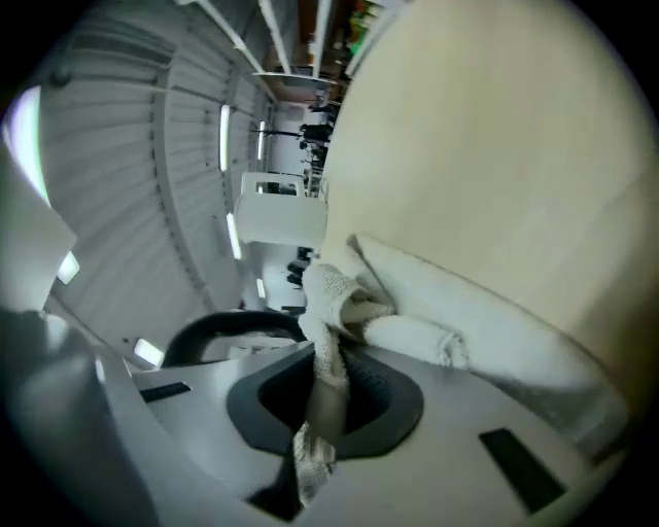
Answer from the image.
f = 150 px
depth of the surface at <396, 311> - 9.9 centimeters
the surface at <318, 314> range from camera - 10.2 centimeters
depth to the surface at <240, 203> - 35.6 centimeters
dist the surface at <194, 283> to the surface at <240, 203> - 315.1 centimeters
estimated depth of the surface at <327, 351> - 8.7 centimeters
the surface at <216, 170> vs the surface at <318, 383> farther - the surface at <216, 170>
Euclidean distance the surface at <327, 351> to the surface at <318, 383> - 1.9 centimeters
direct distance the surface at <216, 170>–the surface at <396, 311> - 399.7 centimeters
